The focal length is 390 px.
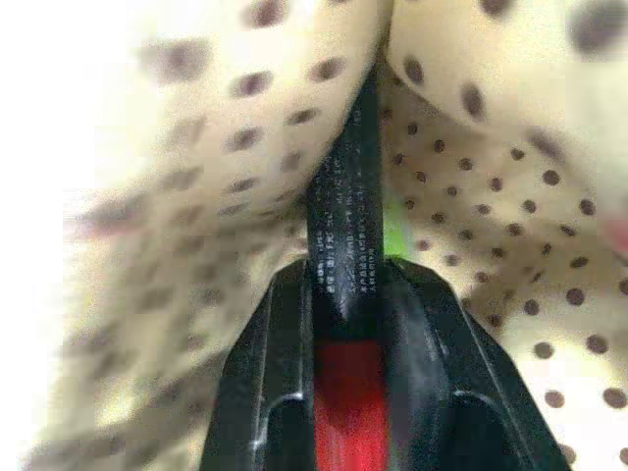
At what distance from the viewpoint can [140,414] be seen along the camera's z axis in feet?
0.243

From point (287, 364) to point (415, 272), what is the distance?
0.035m

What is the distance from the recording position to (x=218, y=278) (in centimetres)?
9.4

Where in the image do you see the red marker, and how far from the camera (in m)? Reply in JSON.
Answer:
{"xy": [345, 393], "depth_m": 0.086}

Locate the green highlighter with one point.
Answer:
(393, 231)

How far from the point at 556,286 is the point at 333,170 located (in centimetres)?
6.6

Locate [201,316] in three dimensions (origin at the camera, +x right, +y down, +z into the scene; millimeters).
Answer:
(-25, 19, 90)

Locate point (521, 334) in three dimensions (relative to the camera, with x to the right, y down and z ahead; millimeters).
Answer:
(55, 25, 98)

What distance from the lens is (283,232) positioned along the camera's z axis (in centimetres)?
10.6

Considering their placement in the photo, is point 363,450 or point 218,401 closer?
point 218,401

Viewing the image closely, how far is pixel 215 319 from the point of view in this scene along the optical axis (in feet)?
0.309

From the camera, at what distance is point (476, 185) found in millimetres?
108

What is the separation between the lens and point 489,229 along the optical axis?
0.107m

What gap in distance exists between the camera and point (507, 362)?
6.4 centimetres

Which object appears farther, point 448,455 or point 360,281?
point 360,281

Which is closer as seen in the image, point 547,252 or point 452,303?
point 452,303

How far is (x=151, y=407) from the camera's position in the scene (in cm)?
7.6
